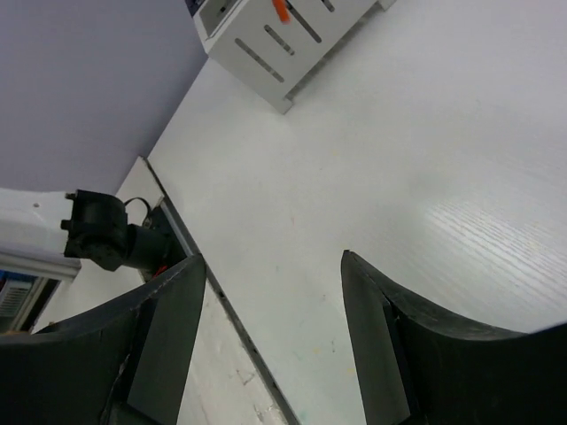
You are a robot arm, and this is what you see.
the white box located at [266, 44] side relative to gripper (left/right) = Left.
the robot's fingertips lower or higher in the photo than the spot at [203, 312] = Higher.
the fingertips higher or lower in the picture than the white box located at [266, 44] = Lower.
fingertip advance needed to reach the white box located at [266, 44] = 12.0 inches.
